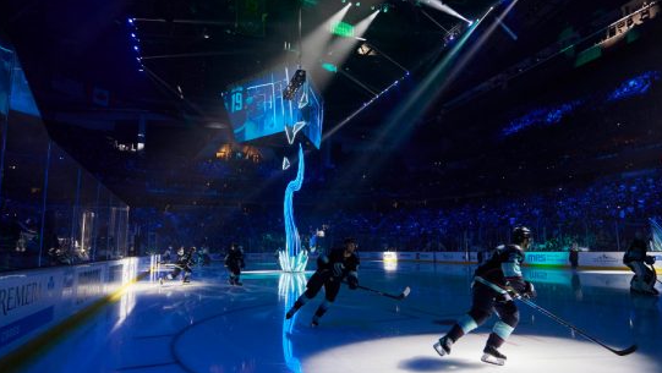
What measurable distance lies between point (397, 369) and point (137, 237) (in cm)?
1828

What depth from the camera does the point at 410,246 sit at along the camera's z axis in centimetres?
3093

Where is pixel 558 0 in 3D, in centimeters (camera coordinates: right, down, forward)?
(804, -655, 1489)

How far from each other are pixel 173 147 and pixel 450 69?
25036 millimetres

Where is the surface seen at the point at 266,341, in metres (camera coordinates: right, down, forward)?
(-0.89, 2.14, 5.77)

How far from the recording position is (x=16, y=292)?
496 centimetres

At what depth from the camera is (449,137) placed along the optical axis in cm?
3969

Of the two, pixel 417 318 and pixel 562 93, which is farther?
pixel 562 93

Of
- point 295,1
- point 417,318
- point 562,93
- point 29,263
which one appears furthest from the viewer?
point 562,93

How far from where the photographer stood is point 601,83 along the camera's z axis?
2556cm

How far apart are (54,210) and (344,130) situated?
107ft

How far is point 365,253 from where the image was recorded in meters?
34.0

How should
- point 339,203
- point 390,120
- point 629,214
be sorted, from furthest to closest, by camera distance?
1. point 339,203
2. point 390,120
3. point 629,214

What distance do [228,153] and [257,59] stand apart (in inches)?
1038

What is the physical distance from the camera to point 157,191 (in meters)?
35.6

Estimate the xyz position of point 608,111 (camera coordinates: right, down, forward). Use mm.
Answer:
(19129, -5109, 28726)

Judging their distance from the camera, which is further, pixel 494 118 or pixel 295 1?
pixel 494 118

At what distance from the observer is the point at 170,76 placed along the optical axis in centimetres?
1869

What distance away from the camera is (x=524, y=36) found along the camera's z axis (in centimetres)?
1758

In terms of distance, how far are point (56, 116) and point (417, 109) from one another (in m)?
25.9

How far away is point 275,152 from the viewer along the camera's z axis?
39215 millimetres

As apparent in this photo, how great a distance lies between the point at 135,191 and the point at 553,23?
3104cm

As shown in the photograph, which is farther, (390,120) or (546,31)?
(390,120)
